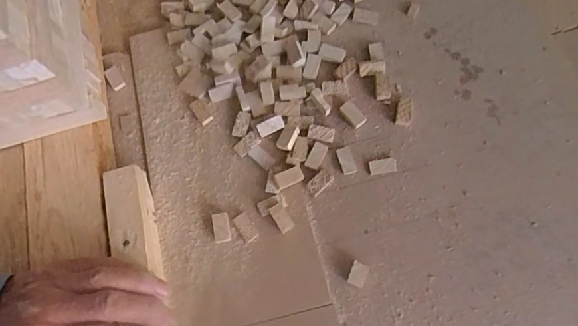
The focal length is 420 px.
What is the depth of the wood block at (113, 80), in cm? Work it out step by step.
Edges: (108, 68), (120, 89)
Actual size ≈ 2.6 cm
Apparent size = √((120 - 108)² + (89 - 68)²) = 24 px
Distance = focal length · actual size / apparent size = 420 · 2.6 / 24 = 45.5 cm
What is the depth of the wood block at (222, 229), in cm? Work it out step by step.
Edges: (219, 213), (223, 242)
Actual size ≈ 2.8 cm
Apparent size = √((223 - 219)² + (242 - 213)²) = 29 px
Distance = focal length · actual size / apparent size = 420 · 2.8 / 29 = 40.6 cm
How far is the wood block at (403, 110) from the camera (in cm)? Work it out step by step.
Edges: (406, 97), (402, 126)
Actual size ≈ 2.9 cm
Apparent size = √((406 - 402)² + (126 - 97)²) = 29 px
Distance = focal length · actual size / apparent size = 420 · 2.9 / 29 = 42.0 cm
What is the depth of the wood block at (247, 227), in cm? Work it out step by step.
Edges: (237, 215), (254, 240)
Actual size ≈ 2.8 cm
Apparent size = √((254 - 237)² + (240 - 215)²) = 30 px
Distance = focal length · actual size / apparent size = 420 · 2.8 / 30 = 39.2 cm
